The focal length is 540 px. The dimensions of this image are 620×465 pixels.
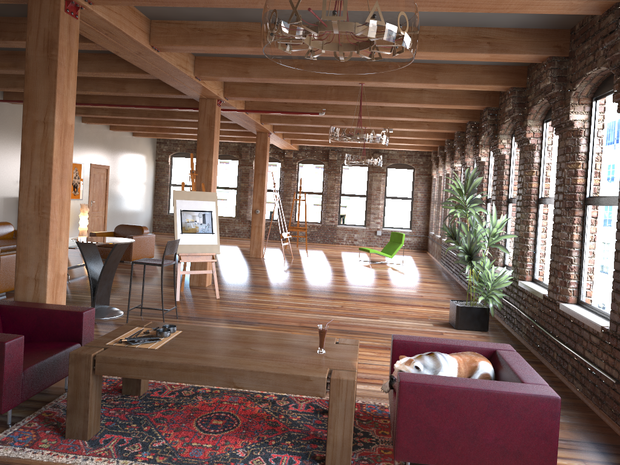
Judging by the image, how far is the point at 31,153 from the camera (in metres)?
4.40

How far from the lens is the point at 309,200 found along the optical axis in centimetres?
1805

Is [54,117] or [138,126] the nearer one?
[54,117]

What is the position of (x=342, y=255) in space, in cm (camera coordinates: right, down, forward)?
(91, 133, 1487)

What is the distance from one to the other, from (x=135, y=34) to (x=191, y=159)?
9.45ft

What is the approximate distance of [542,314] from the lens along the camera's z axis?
5762 mm

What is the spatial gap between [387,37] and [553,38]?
145 inches

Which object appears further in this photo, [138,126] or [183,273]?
[138,126]

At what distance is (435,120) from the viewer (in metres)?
9.94

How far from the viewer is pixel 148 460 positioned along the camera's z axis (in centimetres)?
308

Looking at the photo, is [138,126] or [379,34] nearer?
[379,34]

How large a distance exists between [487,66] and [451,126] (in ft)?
14.5

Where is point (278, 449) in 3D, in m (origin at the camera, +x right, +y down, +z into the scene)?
(-0.20, 1.49, 3.30)

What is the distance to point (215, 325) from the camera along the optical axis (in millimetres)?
6339

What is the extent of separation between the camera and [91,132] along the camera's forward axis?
1416 centimetres

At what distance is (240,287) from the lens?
29.5ft

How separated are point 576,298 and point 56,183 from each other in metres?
4.88

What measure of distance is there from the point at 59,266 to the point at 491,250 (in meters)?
6.22

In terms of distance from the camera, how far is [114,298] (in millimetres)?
7531

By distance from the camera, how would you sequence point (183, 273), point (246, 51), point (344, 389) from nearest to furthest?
point (344, 389) < point (246, 51) < point (183, 273)

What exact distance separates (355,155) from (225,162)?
8223mm

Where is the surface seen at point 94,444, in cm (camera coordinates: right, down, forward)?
(-130, 142, 323)

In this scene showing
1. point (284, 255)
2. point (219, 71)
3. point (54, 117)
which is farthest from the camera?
point (284, 255)
